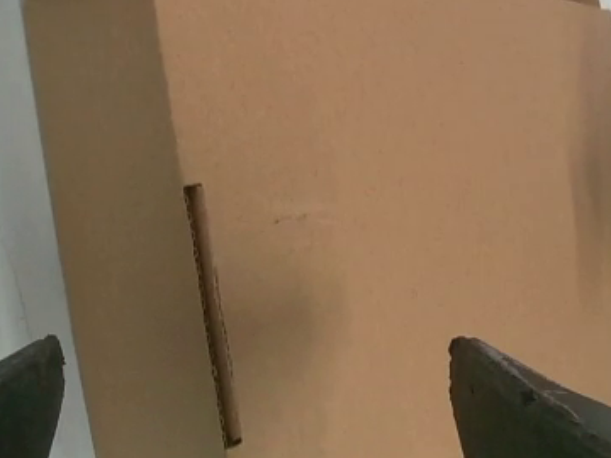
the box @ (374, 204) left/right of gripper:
right
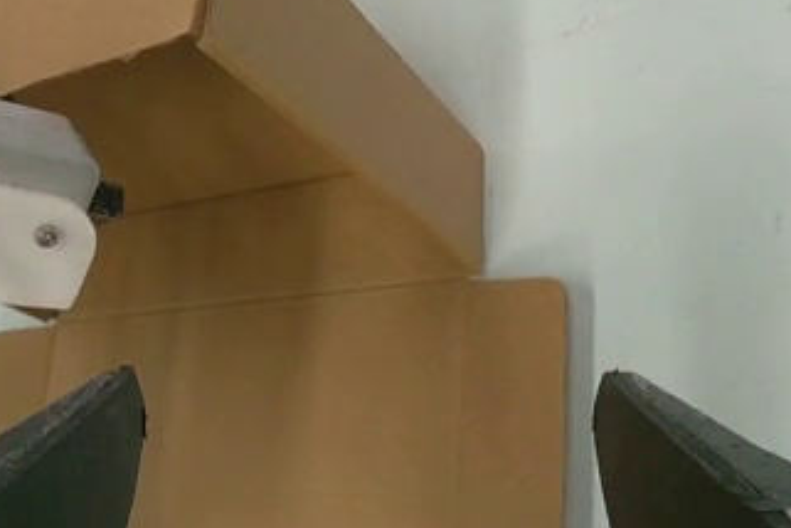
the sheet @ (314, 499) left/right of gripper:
left
